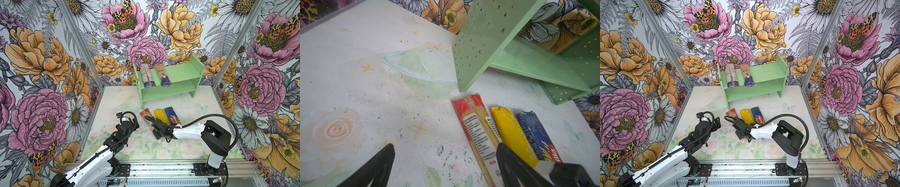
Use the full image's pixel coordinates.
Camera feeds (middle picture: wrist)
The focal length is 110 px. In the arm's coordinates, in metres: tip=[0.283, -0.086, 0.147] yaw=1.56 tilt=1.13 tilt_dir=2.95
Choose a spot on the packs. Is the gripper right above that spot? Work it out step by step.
Packs: pixel (482, 135)
Where the gripper would land: (418, 162)
Offset right in the picture ≈ 0.133 m
Offset up in the picture ≈ 0.048 m
Picture right, in the arm's axes = (cos(yaw), sin(yaw)) = (cos(1.56), sin(1.56)) = (0.011, 1.000)
Picture up, in the arm's axes = (-sin(yaw), cos(yaw)) = (-1.000, 0.011)
Move = offset right * picture right + offset up * picture up = 0.133 * (0.011, 1.000) + 0.048 * (-1.000, 0.011) = (-0.047, 0.134) m
Target = tip + move = (0.283, -0.086) + (-0.047, 0.134) = (0.236, 0.048) m
Length of the move = sqrt((-0.047)^2 + 0.134^2) = 0.142 m
Lined up (within 0.02 m)? 0.142 >= 0.02, so no
